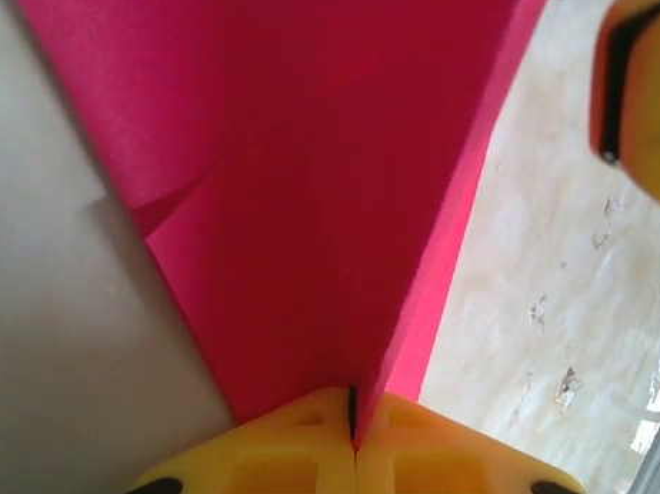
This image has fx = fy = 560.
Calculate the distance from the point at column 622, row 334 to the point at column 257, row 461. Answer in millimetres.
166

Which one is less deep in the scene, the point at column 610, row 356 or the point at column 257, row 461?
point at column 257, row 461

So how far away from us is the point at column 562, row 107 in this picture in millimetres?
132

